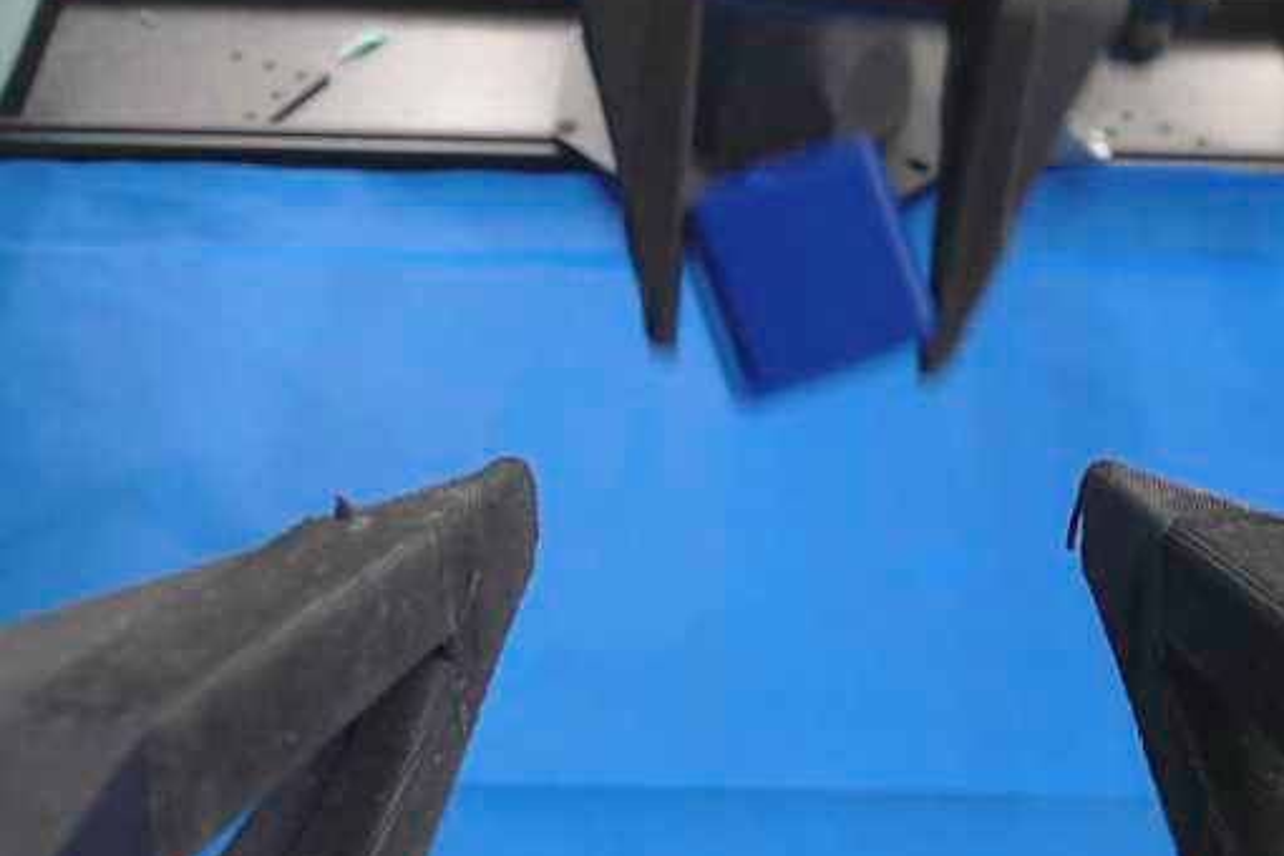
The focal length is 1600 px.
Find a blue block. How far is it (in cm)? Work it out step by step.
Position in the image: (819, 290)
Edges: (715, 298), (902, 230)
Apparent size = sqrt((902 - 715)^2 + (298 - 230)^2) = 199 px
Physical size ≈ 3.0 cm
Distance from the camera = focal length * physical size / apparent size = 1600 * 3.0 / 199 = 24.1 cm
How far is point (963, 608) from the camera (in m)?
0.557
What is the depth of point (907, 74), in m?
0.710
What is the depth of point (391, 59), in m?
0.792
